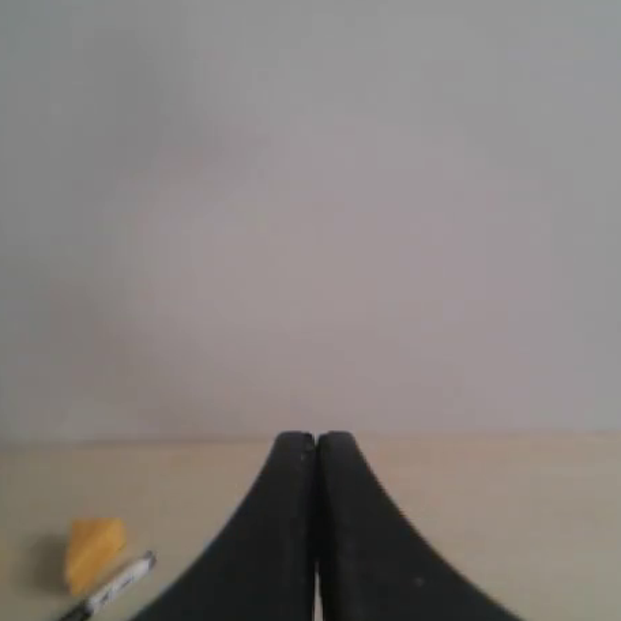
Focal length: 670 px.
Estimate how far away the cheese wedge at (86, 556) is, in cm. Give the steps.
True span ≈ 4.6 cm
Opposite edges: (66, 556), (115, 556)
Span in pixels = 115 − 66 = 49 px
Depth = focal length × true span ÷ span in pixels = 670 × 4.6 ÷ 49 = 62.9 cm
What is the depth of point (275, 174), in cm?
60.0
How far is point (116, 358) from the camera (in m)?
0.732
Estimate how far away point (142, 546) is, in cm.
64.3
